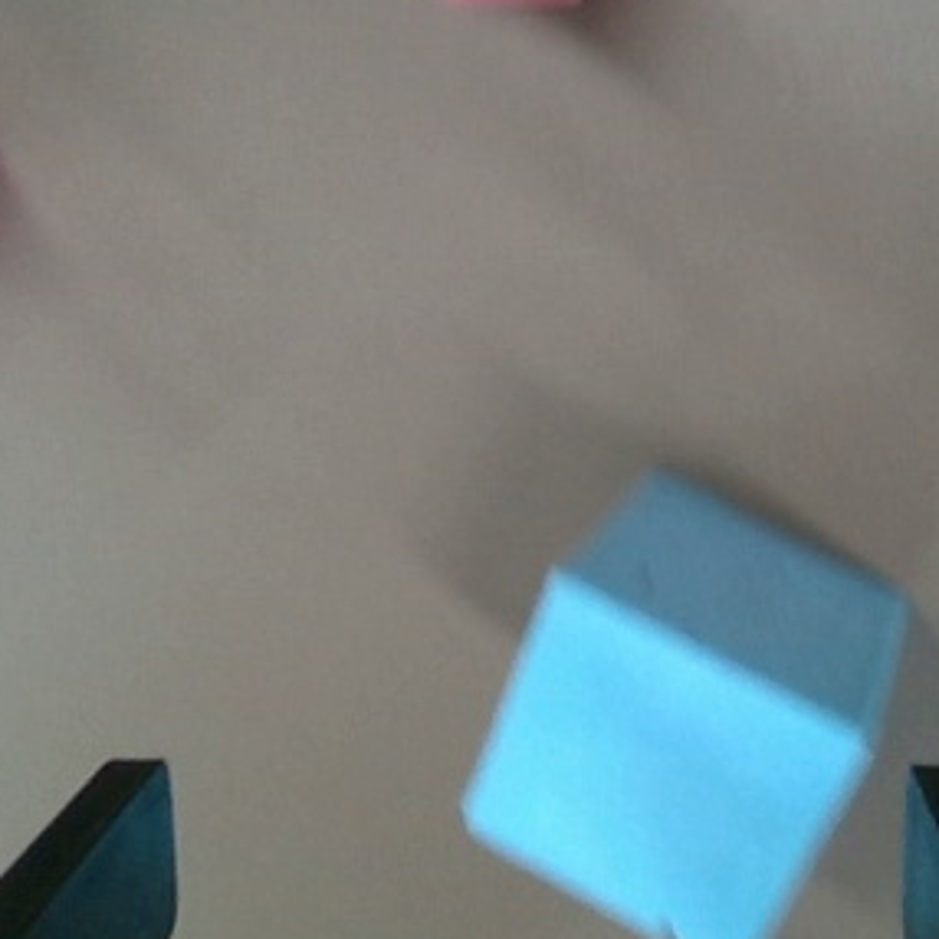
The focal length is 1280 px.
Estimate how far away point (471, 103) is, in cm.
27.2
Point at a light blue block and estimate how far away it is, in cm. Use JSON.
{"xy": [684, 737], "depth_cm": 22.7}
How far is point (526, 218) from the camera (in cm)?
27.4
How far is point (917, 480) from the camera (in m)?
0.263
